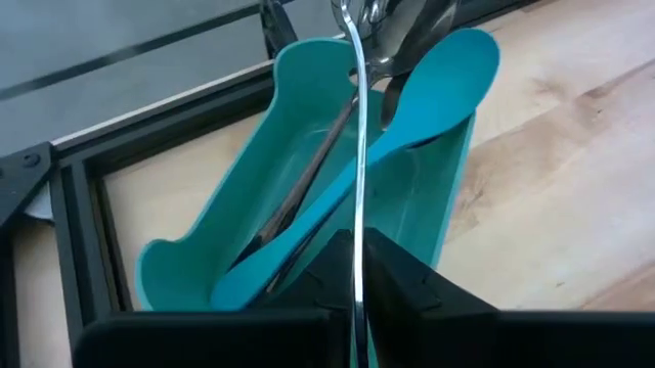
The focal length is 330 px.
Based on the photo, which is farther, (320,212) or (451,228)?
(451,228)

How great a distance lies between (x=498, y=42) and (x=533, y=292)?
19.4cm

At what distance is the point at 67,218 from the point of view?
173 mm

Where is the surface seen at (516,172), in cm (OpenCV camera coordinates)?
(11.6, -0.9, 20.4)

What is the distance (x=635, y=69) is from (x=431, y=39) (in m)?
0.20

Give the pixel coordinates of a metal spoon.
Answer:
(360, 153)

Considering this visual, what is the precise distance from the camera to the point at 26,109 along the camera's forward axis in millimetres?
1435

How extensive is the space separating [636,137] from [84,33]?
2197 mm

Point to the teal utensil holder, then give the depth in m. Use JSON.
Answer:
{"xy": [274, 162], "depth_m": 0.193}

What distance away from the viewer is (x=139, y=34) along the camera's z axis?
165.5cm

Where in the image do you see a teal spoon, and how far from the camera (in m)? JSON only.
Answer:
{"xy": [430, 92], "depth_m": 0.152}

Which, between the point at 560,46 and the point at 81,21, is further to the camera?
the point at 81,21

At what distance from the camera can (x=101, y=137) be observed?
7.99 inches

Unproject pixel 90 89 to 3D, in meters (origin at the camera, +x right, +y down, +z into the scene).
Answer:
(-1.080, -0.443, 1.482)

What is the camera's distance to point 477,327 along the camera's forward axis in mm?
39

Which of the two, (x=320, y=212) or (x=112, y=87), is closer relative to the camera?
(x=320, y=212)

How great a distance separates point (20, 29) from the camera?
1.71 meters

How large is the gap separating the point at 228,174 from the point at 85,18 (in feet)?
7.18

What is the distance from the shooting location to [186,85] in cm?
146.3

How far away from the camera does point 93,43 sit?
1634 mm
